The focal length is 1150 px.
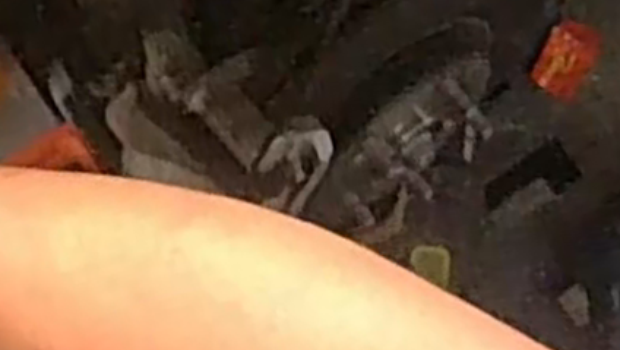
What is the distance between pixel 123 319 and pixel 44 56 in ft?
2.601

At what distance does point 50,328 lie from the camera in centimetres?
35.1

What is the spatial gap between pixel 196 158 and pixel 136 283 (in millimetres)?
366

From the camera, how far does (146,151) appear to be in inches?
28.73

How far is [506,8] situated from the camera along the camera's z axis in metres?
1.188

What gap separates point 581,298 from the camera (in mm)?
1104

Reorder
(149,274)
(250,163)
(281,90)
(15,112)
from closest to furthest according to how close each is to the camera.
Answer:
(149,274) < (250,163) < (281,90) < (15,112)

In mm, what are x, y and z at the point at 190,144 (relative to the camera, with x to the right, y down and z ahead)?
(-71, -18, 716)

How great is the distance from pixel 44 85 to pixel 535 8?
50.0 cm

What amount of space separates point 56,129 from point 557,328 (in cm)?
50.8

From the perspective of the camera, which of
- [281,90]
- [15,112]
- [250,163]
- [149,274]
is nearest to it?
[149,274]

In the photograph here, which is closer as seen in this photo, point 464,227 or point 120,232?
point 120,232

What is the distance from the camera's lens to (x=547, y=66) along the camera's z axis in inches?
48.27

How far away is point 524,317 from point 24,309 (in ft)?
2.721

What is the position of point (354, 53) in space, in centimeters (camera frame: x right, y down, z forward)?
(2.9, -7.9, 75.4)

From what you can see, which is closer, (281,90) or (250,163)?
(250,163)

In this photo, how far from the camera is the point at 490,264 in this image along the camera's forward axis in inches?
44.36

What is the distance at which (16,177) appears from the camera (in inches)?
15.10

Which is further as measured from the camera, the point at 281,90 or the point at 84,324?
the point at 281,90

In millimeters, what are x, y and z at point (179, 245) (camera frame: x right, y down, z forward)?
(-38, 21, 350)

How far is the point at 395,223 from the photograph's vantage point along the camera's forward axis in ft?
3.621

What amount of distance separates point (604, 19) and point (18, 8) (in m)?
0.591

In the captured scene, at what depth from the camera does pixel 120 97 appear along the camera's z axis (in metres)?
0.757
